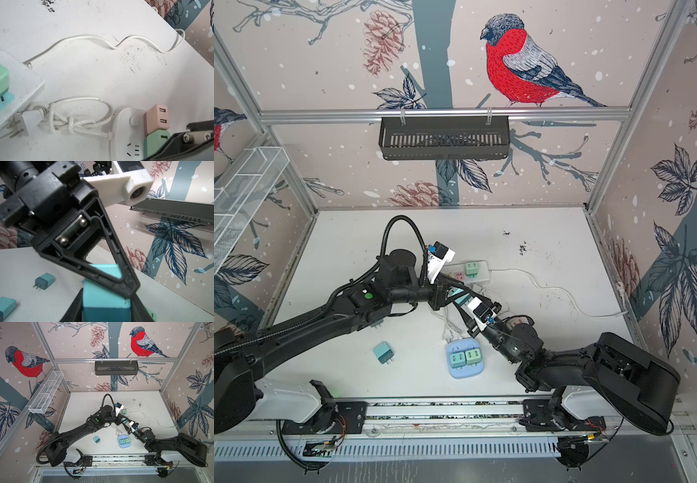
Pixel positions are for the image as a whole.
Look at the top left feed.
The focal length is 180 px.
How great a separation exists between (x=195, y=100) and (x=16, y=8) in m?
0.439

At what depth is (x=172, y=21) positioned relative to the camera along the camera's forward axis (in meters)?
0.613

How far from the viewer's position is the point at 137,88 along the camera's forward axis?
1.310 ft

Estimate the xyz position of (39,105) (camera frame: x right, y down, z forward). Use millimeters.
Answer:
(-92, 32, 302)

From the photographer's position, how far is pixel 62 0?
17.62 inches

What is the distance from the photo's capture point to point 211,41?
554 mm

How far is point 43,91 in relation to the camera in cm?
33.7

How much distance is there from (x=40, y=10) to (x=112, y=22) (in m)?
0.157

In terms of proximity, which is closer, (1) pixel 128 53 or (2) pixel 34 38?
(2) pixel 34 38

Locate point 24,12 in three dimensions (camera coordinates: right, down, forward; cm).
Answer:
(-15.1, -12.4, 39.7)

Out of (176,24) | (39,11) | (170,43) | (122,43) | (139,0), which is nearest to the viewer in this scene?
(39,11)

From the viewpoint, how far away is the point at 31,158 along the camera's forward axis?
28.9 centimetres

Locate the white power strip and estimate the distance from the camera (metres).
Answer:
(25, 85), 0.300 metres

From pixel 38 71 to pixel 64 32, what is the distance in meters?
0.102

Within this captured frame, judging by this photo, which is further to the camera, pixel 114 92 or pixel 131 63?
pixel 131 63

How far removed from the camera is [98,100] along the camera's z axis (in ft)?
1.167

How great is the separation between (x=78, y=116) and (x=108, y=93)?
7.1 cm

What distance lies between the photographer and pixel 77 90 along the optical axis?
0.355 meters
